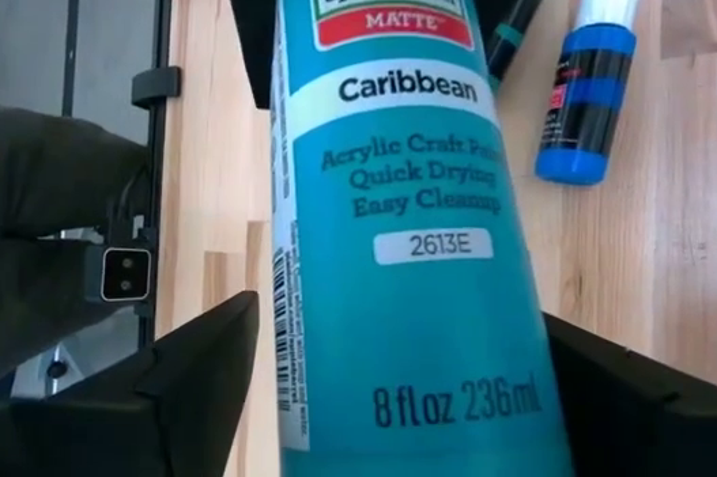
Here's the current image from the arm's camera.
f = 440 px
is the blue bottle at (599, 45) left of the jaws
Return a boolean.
False

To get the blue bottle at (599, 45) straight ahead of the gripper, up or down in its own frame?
Up

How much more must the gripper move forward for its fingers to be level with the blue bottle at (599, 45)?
Around 140 millimeters

